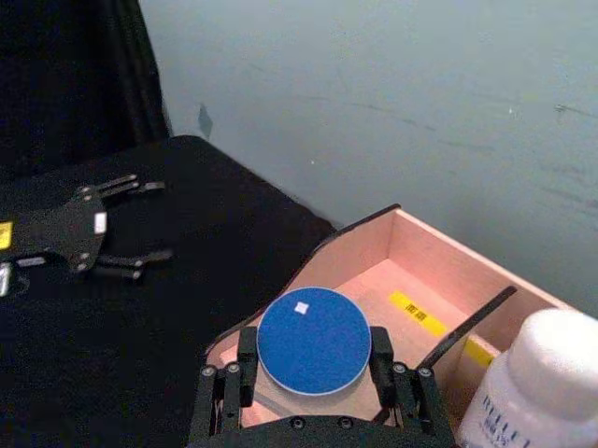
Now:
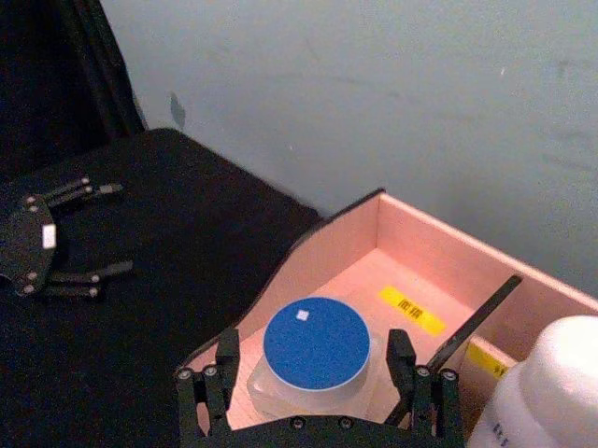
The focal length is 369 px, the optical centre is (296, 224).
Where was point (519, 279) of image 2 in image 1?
[514, 290]
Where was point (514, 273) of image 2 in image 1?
[510, 285]
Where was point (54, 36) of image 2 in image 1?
[98, 45]
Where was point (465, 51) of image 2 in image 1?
[478, 90]
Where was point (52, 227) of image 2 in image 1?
[103, 215]
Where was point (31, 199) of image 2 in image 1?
[85, 189]
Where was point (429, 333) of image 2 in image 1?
[430, 333]
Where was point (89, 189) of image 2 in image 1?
[136, 184]
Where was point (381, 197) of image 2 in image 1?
[397, 212]
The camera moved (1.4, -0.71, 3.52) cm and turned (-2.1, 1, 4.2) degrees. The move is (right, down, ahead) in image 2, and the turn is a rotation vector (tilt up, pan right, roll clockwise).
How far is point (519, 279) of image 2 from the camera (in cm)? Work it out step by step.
In image 1: (514, 290)
Lens distortion: small
With the camera's turn undone = (514, 290) rotated by (2.1, -1, -4.2) degrees = (508, 260)
Disparity in y = 260 - 279 = -19 px
Pixels from centre = 260 - 224 = 36 px
Depth = (focal length · move down - pixels from centre · move ahead) / disparity = (369 · (-0.71) - 36 · 3.52) / (-19) = (-261.99 - 126.72) / (-19) = -388.71 / (-19) = 20.5 cm
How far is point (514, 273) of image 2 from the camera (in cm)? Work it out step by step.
In image 1: (510, 285)
Lens distortion: small
With the camera's turn undone = (510, 285) rotated by (2.1, -1, -4.2) degrees = (504, 255)
Disparity in y = 255 - 273 = -18 px
Pixels from centre = 255 - 224 = 31 px
Depth = (focal length · move down - pixels from centre · move ahead) / disparity = (369 · (-0.71) - 31 · 3.52) / (-18) = (-261.99 - 109.12) / (-18) = -371.11 / (-18) = 20.6 cm
